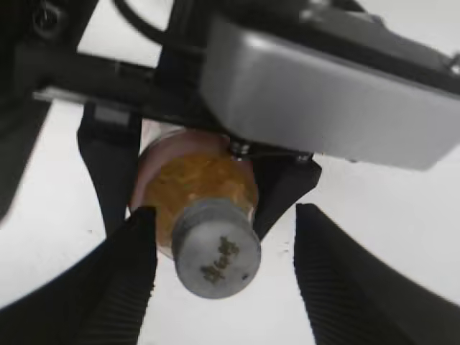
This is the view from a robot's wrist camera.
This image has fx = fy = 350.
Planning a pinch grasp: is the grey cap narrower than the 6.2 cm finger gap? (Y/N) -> Y
